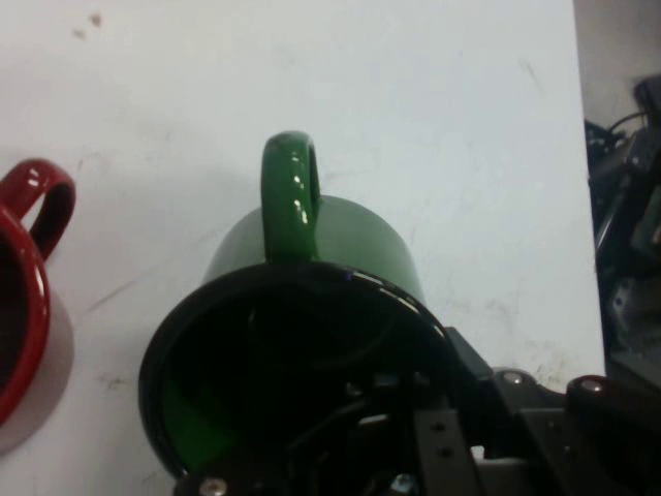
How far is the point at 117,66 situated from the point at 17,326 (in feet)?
0.428

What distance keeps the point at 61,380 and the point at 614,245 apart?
0.606 metres

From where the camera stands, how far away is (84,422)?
25.6 centimetres

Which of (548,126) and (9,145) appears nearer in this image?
(9,145)

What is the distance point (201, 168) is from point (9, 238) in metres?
0.117

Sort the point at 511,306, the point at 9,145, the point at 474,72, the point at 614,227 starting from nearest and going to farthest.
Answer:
the point at 9,145 → the point at 511,306 → the point at 474,72 → the point at 614,227

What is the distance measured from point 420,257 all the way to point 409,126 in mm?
73

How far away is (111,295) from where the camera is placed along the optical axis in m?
0.273

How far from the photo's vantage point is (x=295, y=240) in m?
0.146

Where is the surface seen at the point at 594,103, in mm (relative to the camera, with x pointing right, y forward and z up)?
(465, 1113, 253)

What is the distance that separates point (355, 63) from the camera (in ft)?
1.103

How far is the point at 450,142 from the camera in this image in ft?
1.103

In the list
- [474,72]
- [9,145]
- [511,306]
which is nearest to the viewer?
[9,145]

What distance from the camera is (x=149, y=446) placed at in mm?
259

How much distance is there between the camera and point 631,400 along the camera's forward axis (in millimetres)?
134

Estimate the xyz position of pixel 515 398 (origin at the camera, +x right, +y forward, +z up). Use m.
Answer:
(0.040, 0.136, -0.033)

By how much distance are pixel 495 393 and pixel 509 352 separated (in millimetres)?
176

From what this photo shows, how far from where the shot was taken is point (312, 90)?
325 mm

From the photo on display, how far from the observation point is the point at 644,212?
68.2 cm

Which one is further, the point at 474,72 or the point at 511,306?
the point at 474,72

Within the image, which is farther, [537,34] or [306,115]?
[537,34]

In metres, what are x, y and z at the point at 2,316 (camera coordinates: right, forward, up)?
(-0.135, 0.259, -0.029)

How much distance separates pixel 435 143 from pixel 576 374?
138 mm
